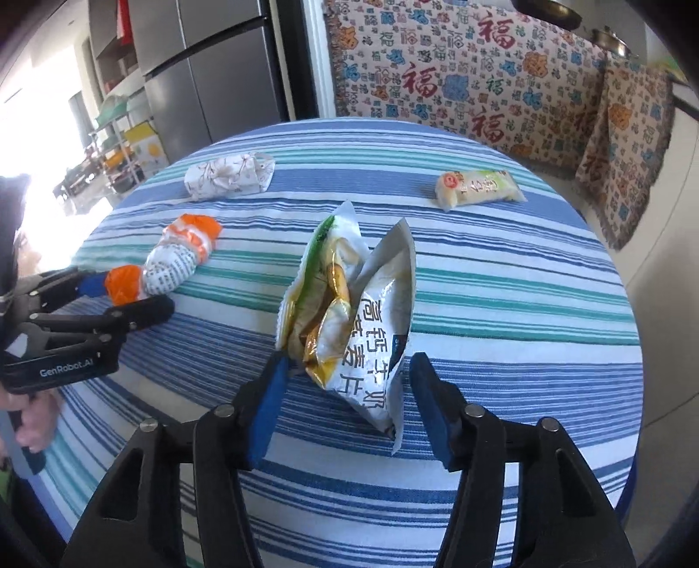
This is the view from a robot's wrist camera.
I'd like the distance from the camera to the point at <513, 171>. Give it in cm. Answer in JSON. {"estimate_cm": 26.3}
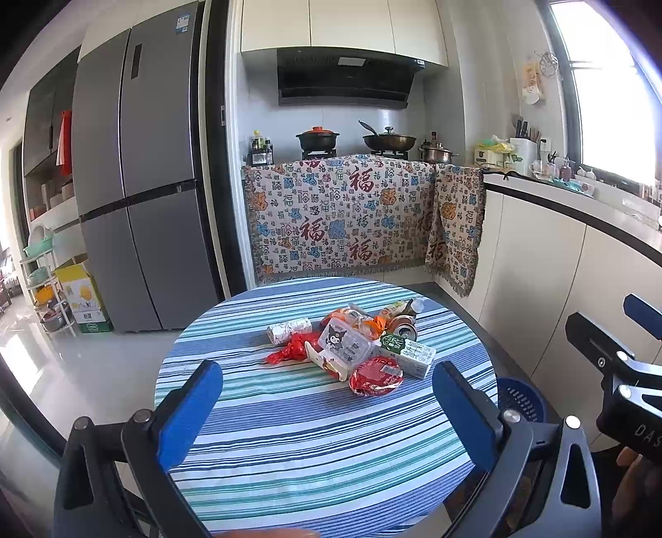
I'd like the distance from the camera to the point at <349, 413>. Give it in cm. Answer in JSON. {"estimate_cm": 34.6}
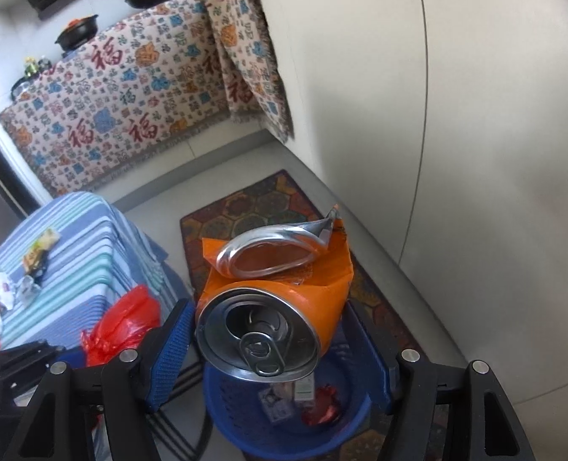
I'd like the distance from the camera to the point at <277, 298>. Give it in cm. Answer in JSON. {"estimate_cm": 9.8}
